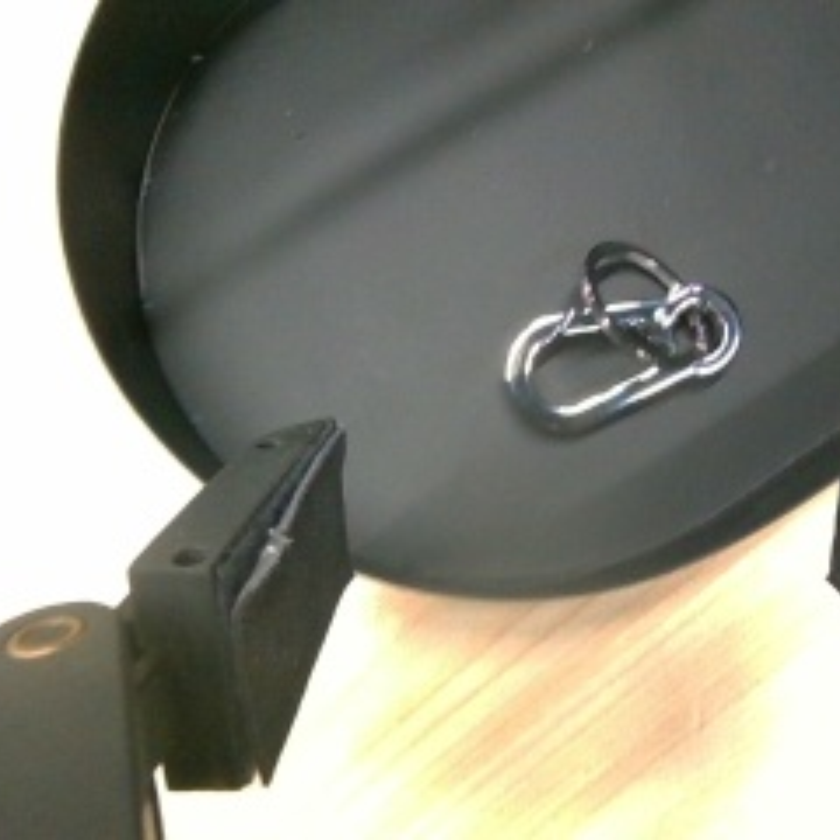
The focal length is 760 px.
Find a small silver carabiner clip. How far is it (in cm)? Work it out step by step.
Position in the image: (673, 330)
Edge pixels: (551, 432), (682, 282)
Span in the image = √((682 − 551)² + (432 − 282)²) = 199 px
True span ≈ 4.3 cm
Depth = focal length × true span / span in the image = 760 × 4.3 / 199 = 16.4 cm
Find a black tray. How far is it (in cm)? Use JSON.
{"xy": [355, 169], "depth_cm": 15.9}
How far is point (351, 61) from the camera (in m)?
0.16
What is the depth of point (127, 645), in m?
0.07
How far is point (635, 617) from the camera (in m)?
0.15
